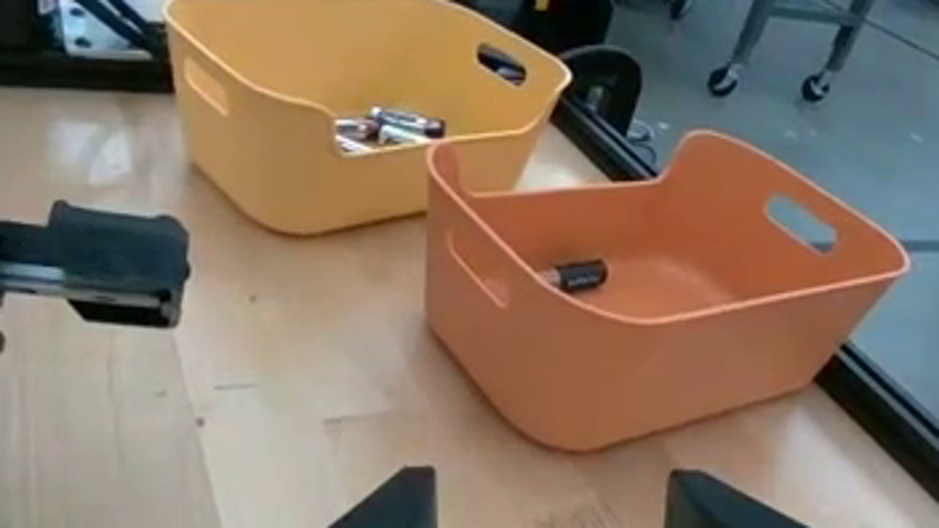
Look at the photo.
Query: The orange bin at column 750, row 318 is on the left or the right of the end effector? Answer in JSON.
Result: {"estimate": "right"}
